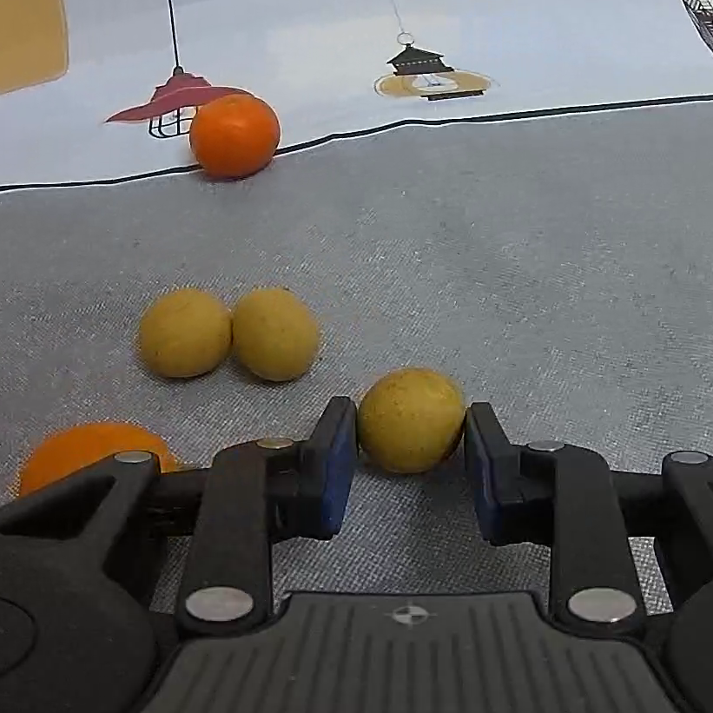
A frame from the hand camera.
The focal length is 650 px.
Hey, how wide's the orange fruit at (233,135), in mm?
About 38 mm.
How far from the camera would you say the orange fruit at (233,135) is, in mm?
About 254 mm.
